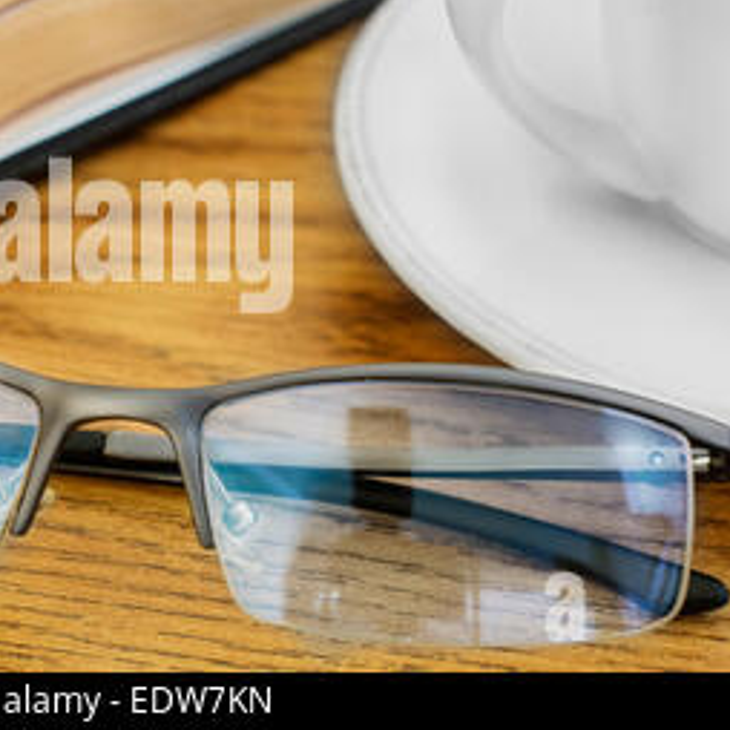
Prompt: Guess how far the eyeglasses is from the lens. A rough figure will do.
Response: 34 centimetres

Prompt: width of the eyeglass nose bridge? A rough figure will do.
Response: 2 centimetres

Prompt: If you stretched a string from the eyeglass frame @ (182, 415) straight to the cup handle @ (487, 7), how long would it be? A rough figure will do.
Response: 6 centimetres

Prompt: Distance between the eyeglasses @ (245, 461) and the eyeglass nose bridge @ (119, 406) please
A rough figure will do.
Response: 2 centimetres

